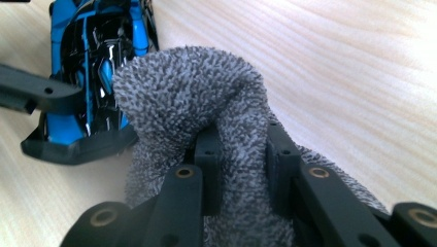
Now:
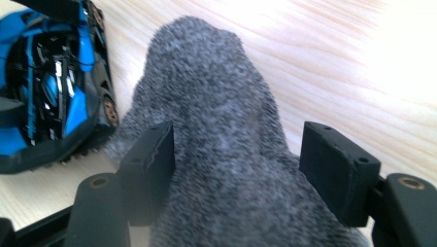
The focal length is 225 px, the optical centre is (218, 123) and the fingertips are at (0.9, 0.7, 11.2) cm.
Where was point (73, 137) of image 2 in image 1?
[131, 129]
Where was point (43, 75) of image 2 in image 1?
[100, 60]
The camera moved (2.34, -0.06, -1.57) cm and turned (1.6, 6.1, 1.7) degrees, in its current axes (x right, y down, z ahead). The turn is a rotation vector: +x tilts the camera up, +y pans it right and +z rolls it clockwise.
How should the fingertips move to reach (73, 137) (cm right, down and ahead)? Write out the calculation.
In image 1: (131, 129)
Lens distortion: small
Without the rotation = (131, 129) rotated by (-1.6, -6.1, -1.7) degrees = (102, 139)
Disparity in x = 102 - 73 = 29 px
Pixels from centre = 102 - 218 = -116 px
Depth = (focal length × move right - pixels from centre × move ahead) / disparity = (225 × 2.34 - (-116) × (-1.57)) / 29 = (526.5 - 182.12) / 29 = 344.38 / 29 = 11.9 cm
Right of the camera = (x - centre x) × depth / focal length = (73 - 218) × 11.9 / 225 = -7.7 cm
Down from the camera = (y - centre y) × depth / focal length = (137 - 123) × 11.9 / 225 = 0.7 cm
From the fingertips = (right, down, depth) - fingertips = (-7.7, 0.7, 11.9) - (0.9, 0.7, 11.2) = (-8.6, 0.0, 0.7) cm
Between the fingers? no
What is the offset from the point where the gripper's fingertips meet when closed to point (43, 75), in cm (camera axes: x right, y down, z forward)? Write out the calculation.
In image 1: (100, 60)
Lens distortion: small
Without the rotation = (100, 60) rotated by (-1.6, -6.1, -1.7) degrees = (67, 67)
Disparity in x = 67 - 43 = 24 px
Pixels from centre = 67 - 218 = -151 px
Depth = (focal length × move right - pixels from centre × move ahead) / disparity = (225 × 2.34 - (-151) × (-1.57)) / 24 = (526.5 - 237.07) / 24 = 289.43 / 24 = 12.1 cm
Right of the camera = (x - centre x) × depth / focal length = (43 - 218) × 12.1 / 225 = -9.4 cm
Down from the camera = (y - centre y) × depth / focal length = (75 - 123) × 12.1 / 225 = -2.6 cm
From the fingertips = (right, down, depth) - fingertips = (-9.4, -2.6, 12.1) - (0.9, 0.7, 11.2) = (-10.3, -3.3, 0.9) cm
Between the fingers? no
